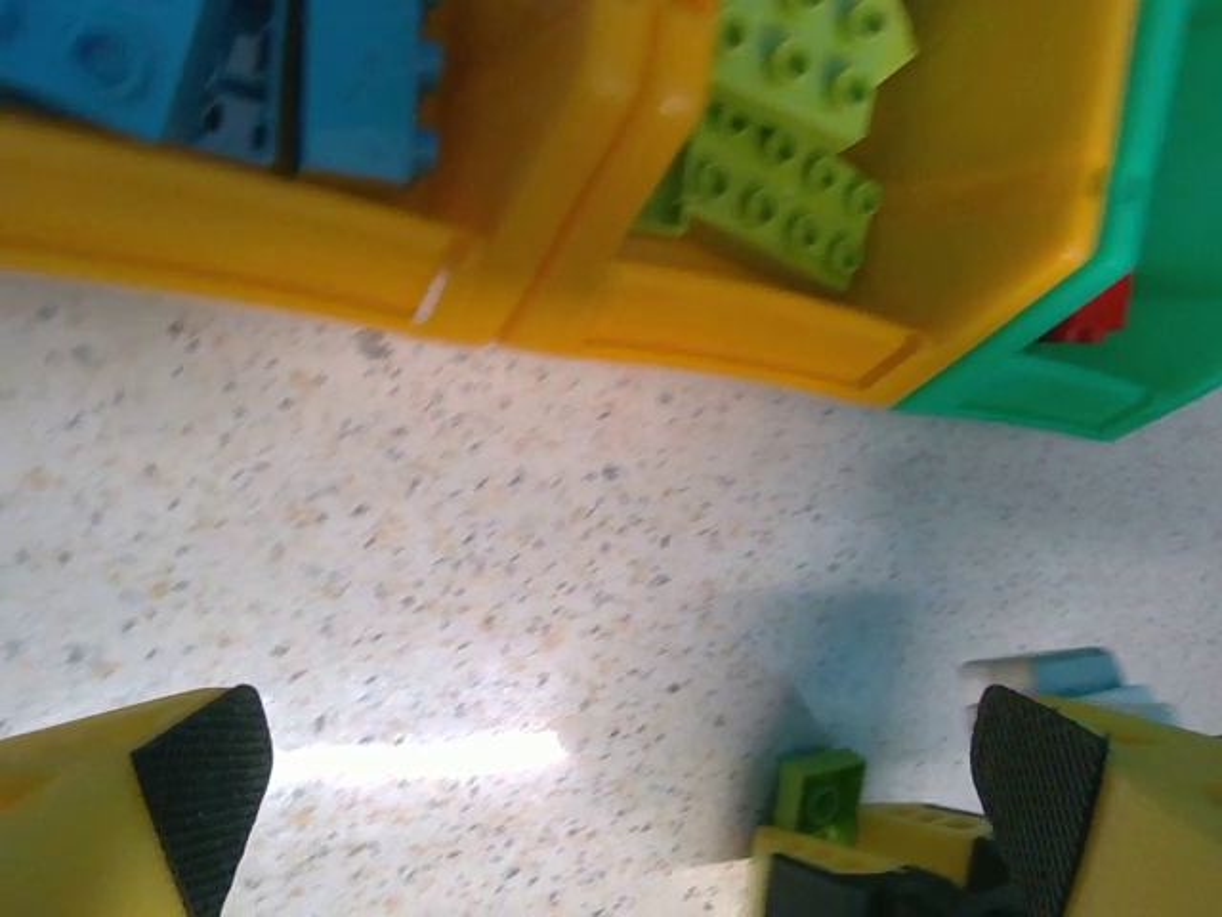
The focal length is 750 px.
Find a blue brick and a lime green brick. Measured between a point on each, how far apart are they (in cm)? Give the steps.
Blue brick: pixel (367, 67), depth ≈ 13.3 cm
Lime green brick: pixel (821, 784), depth ≈ 25.4 cm
Gap in the image plane ≈ 21.6 cm
Depth gap = 25.4 - 13.3 = 12.1 cm
Distance = sqrt(gap in the image plane^2 + depth gap^2) = sqrt(21.6^2 + 12.1^2) = 24.8 cm
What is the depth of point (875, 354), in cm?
19.5
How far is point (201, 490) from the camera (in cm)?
16.0
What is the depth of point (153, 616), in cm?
15.9
